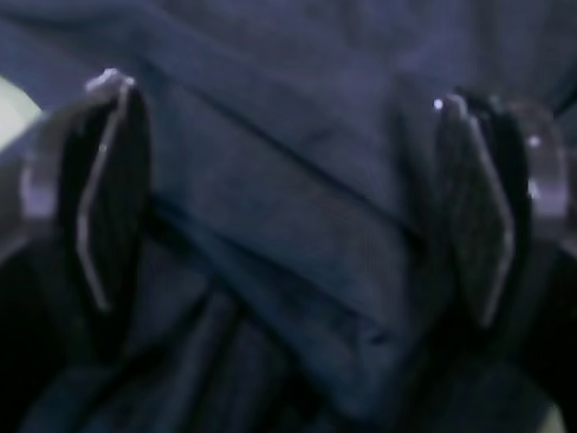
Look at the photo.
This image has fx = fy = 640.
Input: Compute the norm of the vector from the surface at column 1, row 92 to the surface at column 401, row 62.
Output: 12.9cm.
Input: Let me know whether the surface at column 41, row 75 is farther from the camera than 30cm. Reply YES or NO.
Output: NO.
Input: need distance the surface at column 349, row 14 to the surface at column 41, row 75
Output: 9.6cm.
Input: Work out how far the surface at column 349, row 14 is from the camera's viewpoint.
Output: 19.8cm.
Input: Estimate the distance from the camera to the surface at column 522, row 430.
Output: 18.9cm.
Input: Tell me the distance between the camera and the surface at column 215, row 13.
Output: 19.3cm.
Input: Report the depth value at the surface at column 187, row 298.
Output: 18.3cm.
